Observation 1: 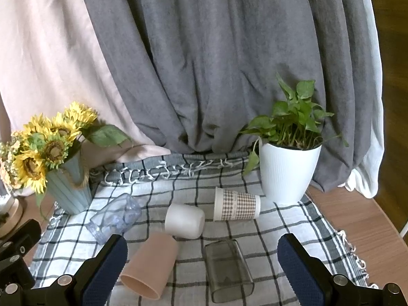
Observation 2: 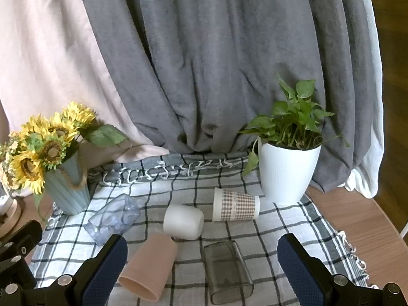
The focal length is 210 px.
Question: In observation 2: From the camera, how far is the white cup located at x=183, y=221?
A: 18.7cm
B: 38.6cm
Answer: B

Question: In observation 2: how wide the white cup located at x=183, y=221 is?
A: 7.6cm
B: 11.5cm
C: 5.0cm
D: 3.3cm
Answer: A

